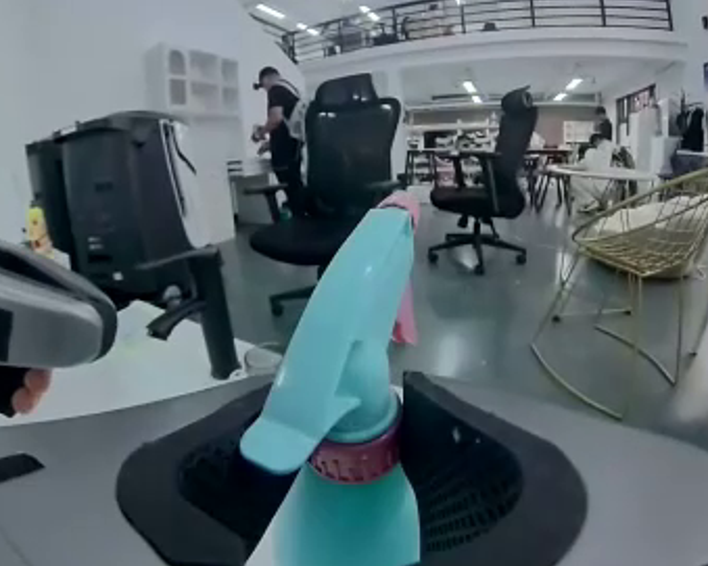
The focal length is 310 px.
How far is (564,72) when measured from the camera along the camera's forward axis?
408.8 centimetres

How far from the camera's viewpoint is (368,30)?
440.9 centimetres

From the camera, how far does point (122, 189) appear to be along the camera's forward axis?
120.3 centimetres

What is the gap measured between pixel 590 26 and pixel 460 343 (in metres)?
5.340

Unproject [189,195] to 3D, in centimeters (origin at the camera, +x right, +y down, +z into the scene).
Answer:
(-90.2, -45.3, 154.6)

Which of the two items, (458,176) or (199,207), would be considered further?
(458,176)

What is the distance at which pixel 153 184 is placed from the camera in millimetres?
1320

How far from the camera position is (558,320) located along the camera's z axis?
1274 mm

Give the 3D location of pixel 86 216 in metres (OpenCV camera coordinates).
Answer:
(-1.311, -0.274, 1.242)

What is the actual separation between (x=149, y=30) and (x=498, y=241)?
326.6cm

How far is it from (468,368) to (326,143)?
3.618 ft

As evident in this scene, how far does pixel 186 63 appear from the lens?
2.155 meters

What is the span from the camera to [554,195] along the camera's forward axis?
370.6cm

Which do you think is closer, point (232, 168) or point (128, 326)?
point (128, 326)

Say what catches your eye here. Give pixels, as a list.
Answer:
- bottle (349, 496)

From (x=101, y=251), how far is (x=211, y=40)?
257.4 cm

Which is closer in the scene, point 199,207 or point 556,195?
point 199,207

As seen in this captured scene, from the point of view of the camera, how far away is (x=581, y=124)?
5417 millimetres
